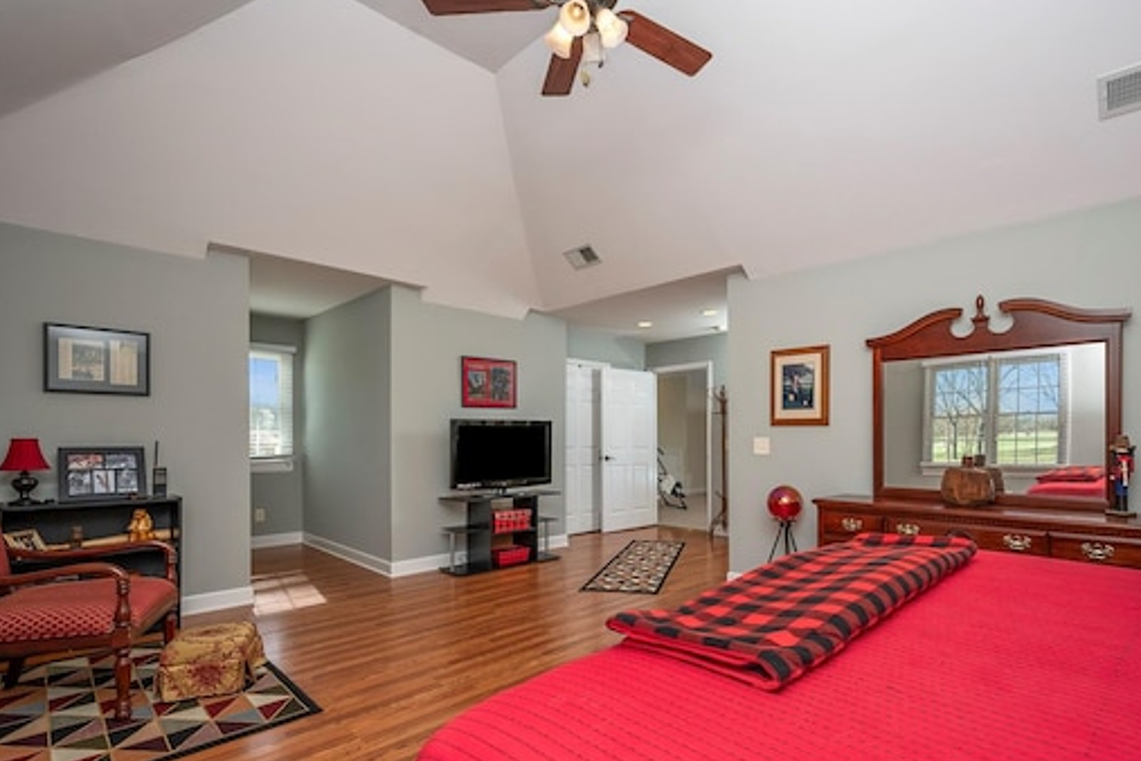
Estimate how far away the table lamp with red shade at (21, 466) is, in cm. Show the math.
Endpoints: (24, 436), (24, 503)
Actual size ≈ 36.3 cm
Apparent size = 503 − 436 = 67 px
Focal length ≈ 580 px
Distance = focal length × actual size ÷ apparent size = 580 × 36.3 ÷ 67 = 314.2 cm
